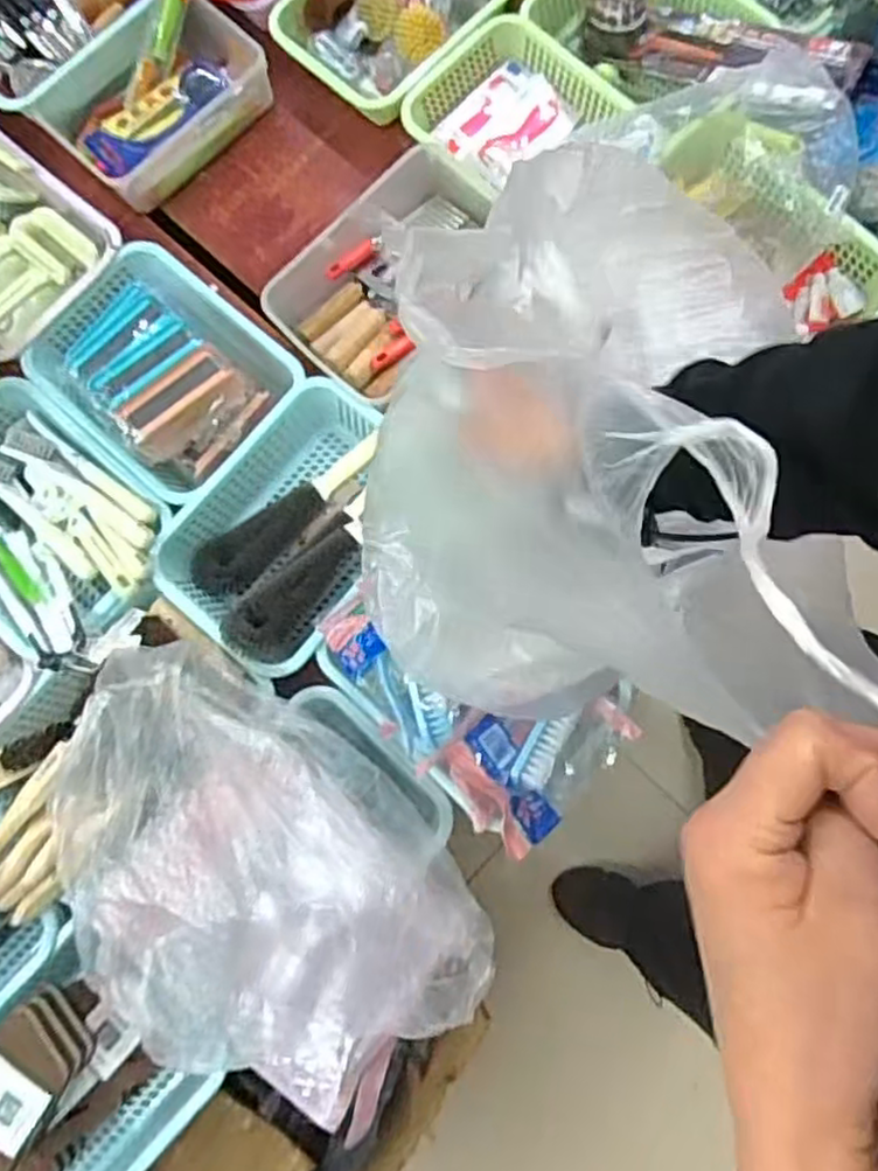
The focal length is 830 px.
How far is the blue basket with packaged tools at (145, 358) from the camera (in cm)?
99.5
